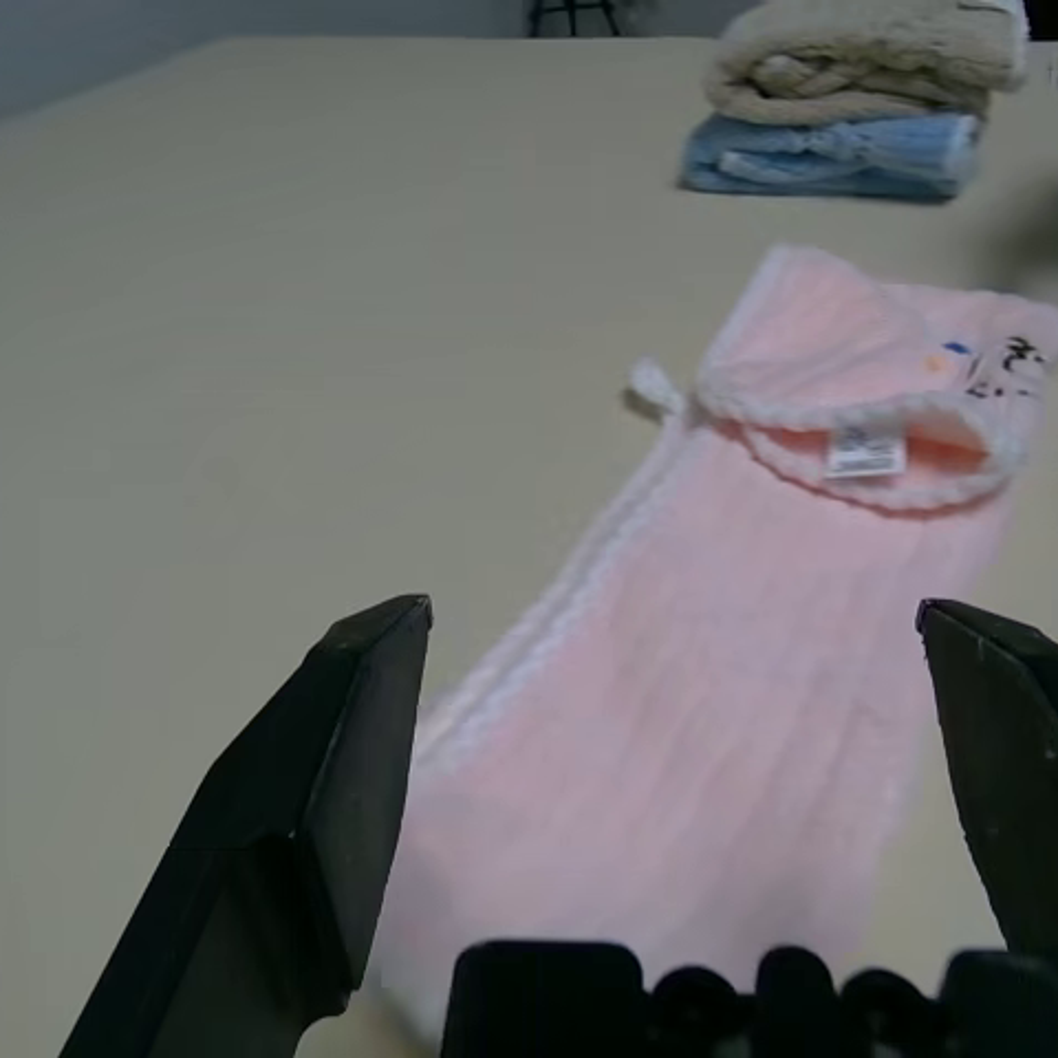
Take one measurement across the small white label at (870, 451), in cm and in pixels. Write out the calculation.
Real size ≈ 2.6 cm
Edge pixels: (828, 454), (905, 449)
Apparent size = √((905 - 828)² + (454 - 449)²) = 77 px
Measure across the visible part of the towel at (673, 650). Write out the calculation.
Real size ≈ 12.5 cm
Edge pixels: (537, 603), (920, 735)
Apparent size = √((920 - 537)² + (735 - 603)²) = 405 px
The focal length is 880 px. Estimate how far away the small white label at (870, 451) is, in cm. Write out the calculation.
Distance = focal length · real size / apparent size = 880 · 2.6 / 77 = 29.7 cm
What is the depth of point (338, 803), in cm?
8.4
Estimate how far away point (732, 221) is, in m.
0.512
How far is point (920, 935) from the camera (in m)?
0.205
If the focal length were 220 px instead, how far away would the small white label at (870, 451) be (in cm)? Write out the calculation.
Distance = focal length · real size / apparent size = 220 · 2.6 / 77 = 7.4 cm
